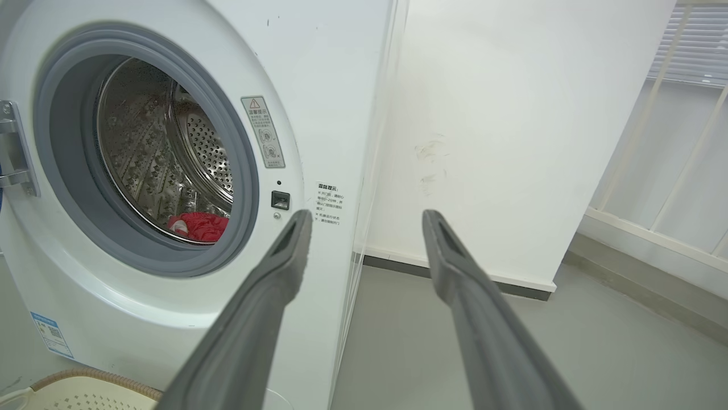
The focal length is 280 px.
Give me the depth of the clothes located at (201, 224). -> 61.8 cm.
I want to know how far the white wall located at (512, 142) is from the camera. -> 82.8 cm.
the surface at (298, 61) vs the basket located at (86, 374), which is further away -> The basket located at (86, 374).
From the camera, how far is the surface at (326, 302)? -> 37.4 cm.
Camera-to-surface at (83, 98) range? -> 39.7 cm.
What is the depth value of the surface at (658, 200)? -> 117.5 cm.
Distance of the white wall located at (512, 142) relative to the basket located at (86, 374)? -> 108.2 cm.
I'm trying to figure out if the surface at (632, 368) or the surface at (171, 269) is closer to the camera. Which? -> The surface at (171, 269).
